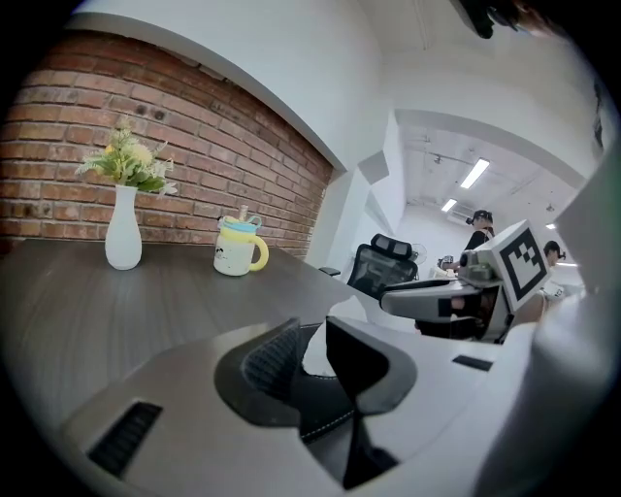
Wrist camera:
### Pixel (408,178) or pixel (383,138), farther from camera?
pixel (408,178)

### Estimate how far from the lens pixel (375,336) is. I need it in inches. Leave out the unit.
2.7

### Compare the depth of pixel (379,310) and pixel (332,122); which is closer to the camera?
pixel (379,310)

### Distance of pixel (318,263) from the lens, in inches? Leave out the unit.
44.4

